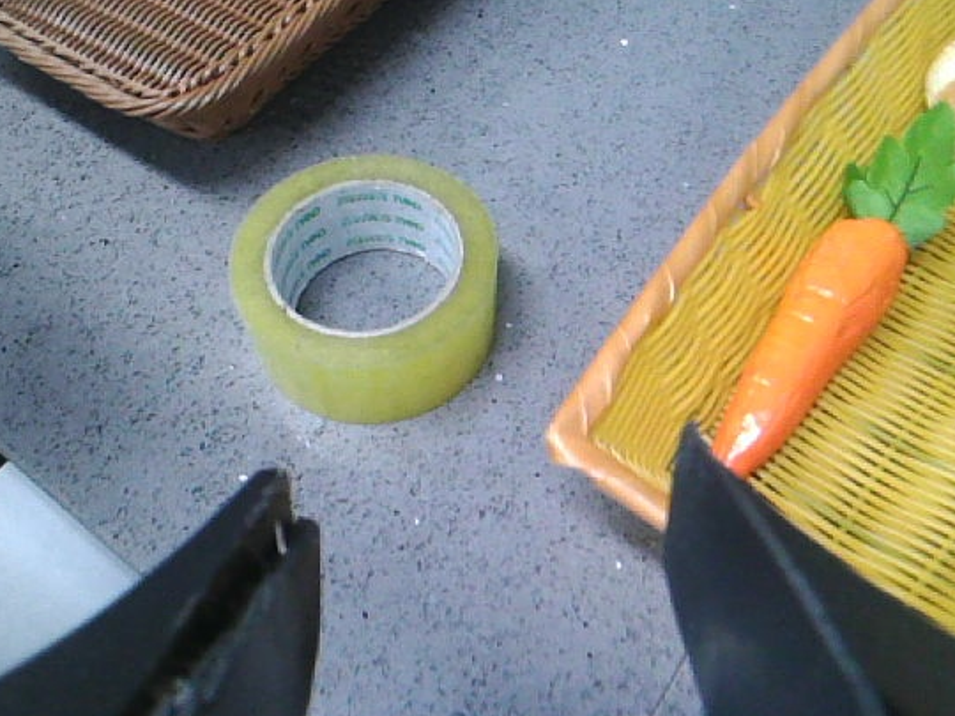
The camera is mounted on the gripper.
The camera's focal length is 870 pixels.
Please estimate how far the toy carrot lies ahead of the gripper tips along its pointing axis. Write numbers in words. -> two hundred thirty-one millimetres
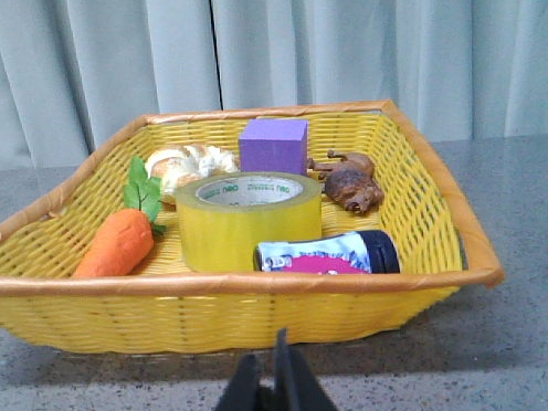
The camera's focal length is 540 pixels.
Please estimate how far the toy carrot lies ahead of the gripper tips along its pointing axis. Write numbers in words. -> two hundred seventy-two millimetres
